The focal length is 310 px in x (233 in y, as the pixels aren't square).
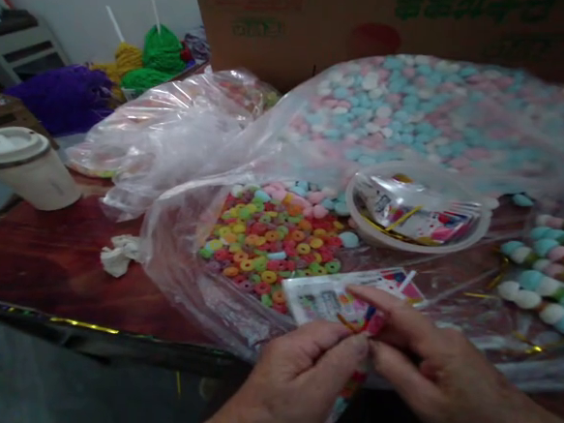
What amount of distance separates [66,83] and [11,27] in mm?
550

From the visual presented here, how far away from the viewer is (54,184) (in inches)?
16.34

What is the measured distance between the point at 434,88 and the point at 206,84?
41.1 cm

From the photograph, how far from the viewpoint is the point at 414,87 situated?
502 mm

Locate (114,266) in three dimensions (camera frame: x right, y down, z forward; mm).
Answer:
(-200, 86, 372)

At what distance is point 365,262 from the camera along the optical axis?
15.82 inches

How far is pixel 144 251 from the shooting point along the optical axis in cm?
29.7

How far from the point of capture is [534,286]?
351 millimetres

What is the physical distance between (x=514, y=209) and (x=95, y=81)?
229.2 cm

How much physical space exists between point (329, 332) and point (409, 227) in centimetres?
21.9

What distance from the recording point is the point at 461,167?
499 mm

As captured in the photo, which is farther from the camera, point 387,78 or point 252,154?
point 387,78

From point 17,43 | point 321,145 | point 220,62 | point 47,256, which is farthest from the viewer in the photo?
point 17,43

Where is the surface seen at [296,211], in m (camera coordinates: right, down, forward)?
(0.020, -0.001, 0.433)

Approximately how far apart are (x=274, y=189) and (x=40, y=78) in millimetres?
2310

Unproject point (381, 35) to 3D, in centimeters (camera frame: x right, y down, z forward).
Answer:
(18.2, -42.5, 52.9)

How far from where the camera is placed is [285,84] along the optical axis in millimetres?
653

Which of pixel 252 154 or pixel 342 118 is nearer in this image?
pixel 252 154

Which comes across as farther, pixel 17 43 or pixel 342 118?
pixel 17 43

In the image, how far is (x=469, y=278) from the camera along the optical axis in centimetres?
39.1

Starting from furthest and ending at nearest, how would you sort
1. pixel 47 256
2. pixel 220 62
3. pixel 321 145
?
pixel 220 62
pixel 321 145
pixel 47 256

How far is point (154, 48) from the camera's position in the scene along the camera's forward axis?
1.61 meters

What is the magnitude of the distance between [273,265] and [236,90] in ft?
1.53
